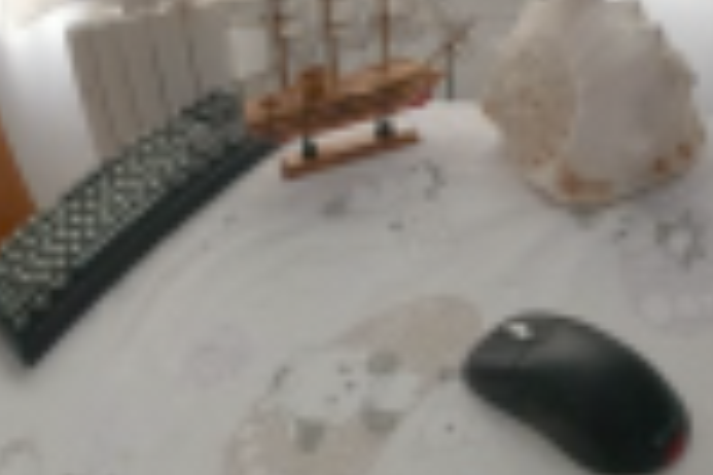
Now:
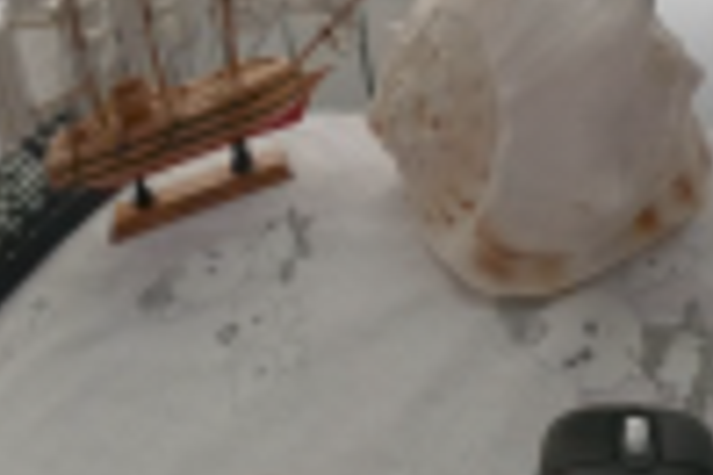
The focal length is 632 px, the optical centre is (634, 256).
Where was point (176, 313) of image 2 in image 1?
[353, 217]
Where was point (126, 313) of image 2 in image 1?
[311, 218]
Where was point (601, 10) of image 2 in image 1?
[634, 40]
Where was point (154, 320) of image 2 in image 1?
[337, 221]
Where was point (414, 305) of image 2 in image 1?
[519, 211]
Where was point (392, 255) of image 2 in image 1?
[501, 185]
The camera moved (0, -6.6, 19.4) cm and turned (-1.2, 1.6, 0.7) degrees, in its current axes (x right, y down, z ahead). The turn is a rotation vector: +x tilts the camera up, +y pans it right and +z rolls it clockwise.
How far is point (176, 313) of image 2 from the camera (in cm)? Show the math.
Match in image 1: (353, 217)
Lens distortion: too large to triangulate
Estimated depth ≈ 25.2 cm
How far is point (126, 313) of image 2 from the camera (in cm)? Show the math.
Match in image 1: (311, 218)
Lens distortion: too large to triangulate
Estimated depth ≈ 24.5 cm
